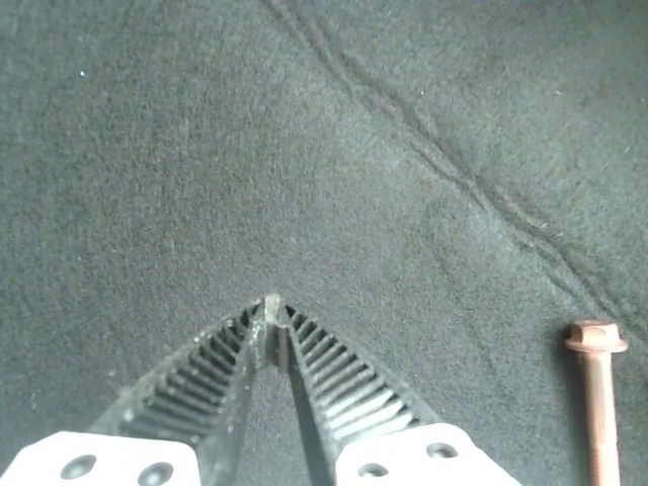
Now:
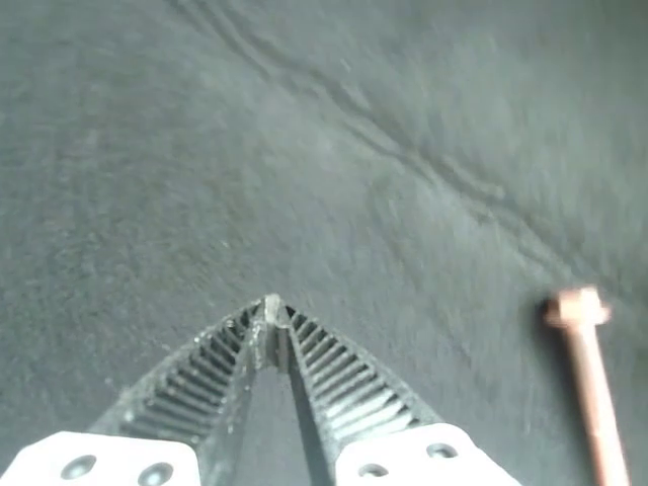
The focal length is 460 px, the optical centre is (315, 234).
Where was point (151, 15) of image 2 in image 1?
[251, 21]
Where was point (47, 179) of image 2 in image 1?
[145, 160]
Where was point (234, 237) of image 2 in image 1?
[302, 234]
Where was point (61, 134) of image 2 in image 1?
[161, 120]
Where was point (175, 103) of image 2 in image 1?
[264, 106]
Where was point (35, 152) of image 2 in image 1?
[137, 134]
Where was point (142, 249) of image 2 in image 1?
[221, 233]
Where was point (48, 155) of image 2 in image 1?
[148, 138]
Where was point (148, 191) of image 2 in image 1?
[232, 183]
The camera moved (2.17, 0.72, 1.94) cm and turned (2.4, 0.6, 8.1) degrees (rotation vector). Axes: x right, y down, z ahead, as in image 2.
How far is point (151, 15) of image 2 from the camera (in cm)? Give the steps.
In image 1: (251, 21)
Lens distortion: small
Corrected for the turn = (251, 21) rotated by (-2.4, -0.6, -8.1) degrees = (220, 55)
Shift in x = 220 - 151 = 69 px
Pixels from centre = 220 - 315 = -95 px
Depth = (focal length · move right - pixels from centre · move ahead) / shift = (460 · 2.17 - (-95) · 1.94) / 69 = (998.2 - (-184.3)) / 69 = 1182.5 / 69 = 17.1 cm
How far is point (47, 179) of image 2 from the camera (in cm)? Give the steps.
In image 1: (145, 160)
Lens distortion: small
Corrected for the turn = (145, 160) rotated by (-2.4, -0.6, -8.1) degrees = (133, 204)
Shift in x = 133 - 47 = 86 px
Pixels from centre = 133 - 315 = -182 px
Depth = (focal length · move right - pixels from centre · move ahead) / shift = (460 · 2.17 - (-182) · 1.94) / 86 = (998.2 - (-353.08)) / 86 = 1351.28 / 86 = 15.7 cm
